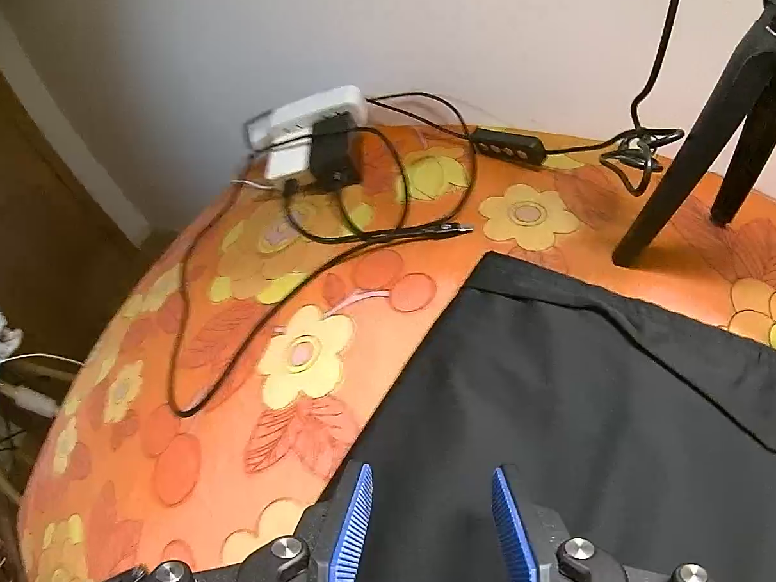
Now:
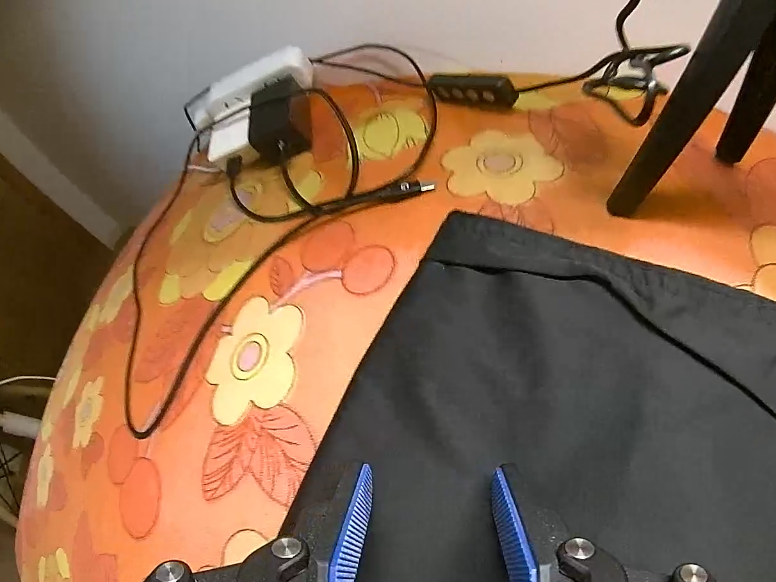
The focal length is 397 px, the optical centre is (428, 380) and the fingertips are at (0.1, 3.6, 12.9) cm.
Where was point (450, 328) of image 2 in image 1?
[478, 342]
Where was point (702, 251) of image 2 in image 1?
[688, 297]
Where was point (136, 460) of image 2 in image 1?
[176, 436]
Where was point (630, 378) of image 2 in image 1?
[621, 390]
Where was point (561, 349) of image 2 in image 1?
[566, 363]
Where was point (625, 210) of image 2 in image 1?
[626, 261]
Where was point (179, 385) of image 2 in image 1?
[229, 373]
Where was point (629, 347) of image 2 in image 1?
[621, 364]
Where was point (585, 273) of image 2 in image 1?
[590, 304]
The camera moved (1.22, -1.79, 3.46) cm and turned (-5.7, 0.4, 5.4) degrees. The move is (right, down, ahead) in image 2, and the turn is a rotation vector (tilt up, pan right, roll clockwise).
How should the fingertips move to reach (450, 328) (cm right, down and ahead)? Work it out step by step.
Match in image 1: (478, 342)
Lens distortion: small
Corrected for the turn = (478, 342) rotated by (5.7, -0.4, -5.4) degrees = (470, 297)
Disparity in y = 297 - 328 = -31 px
Pixels from centre = 297 - 380 = -83 px
Depth = (focal length × move down - pixels from centre × move ahead) / disparity = (397 × (-1.79) - (-83) × 3.46) / (-31) = (-710.63 - (-287.18)) / (-31) = -423.45 / (-31) = 13.7 cm
Right of the camera = (x - centre x) × depth / focal length = (450 - 428) × 13.7 / 397 = 0.8 cm
Down from the camera = (y - centre y) × depth / focal length = (328 - 380) × 13.7 / 397 = -1.8 cm
Offset = (right, down, depth) - fingertips = (0.8, -1.8, 13.7) - (0.1, 3.6, 12.9) = (0.7, -5.4, 0.8) cm
Would closing now pinch that exact spot? no
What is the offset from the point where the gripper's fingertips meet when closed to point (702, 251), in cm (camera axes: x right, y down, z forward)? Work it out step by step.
Match in image 1: (688, 297)
Lens distortion: too large to triangulate
Depth ≈ 13.8 cm
Right of the camera ≈ 12.2 cm
Down from the camera ≈ -5.7 cm
Offset = (right, down, depth) - fingertips = (12.2, -5.7, 13.8) - (0.1, 3.6, 12.9) = (12.1, -9.3, 0.9) cm
Would closing now pinch that exact spot? no
